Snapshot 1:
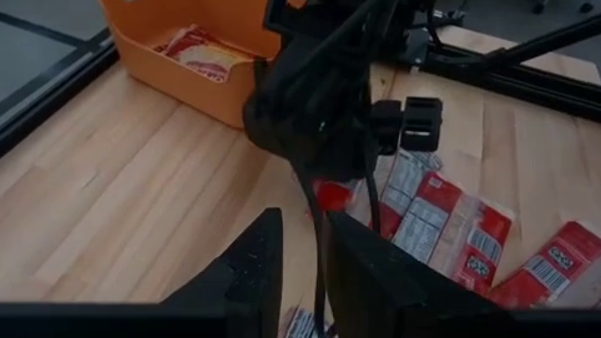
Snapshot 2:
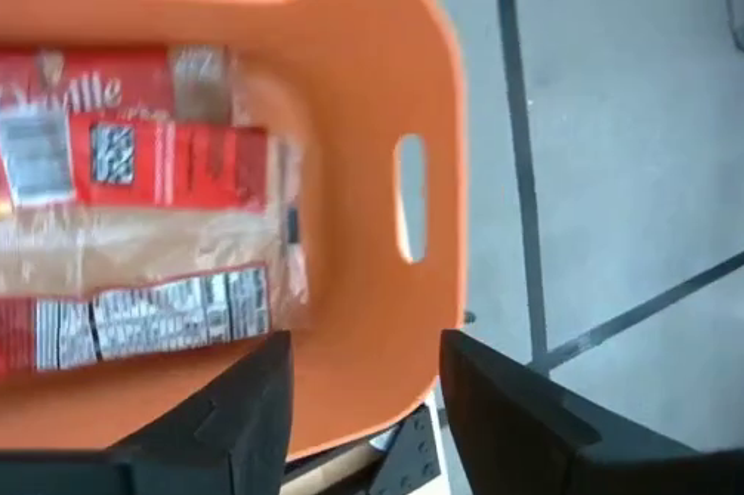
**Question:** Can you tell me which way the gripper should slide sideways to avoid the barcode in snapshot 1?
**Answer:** left

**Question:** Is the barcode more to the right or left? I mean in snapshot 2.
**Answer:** left

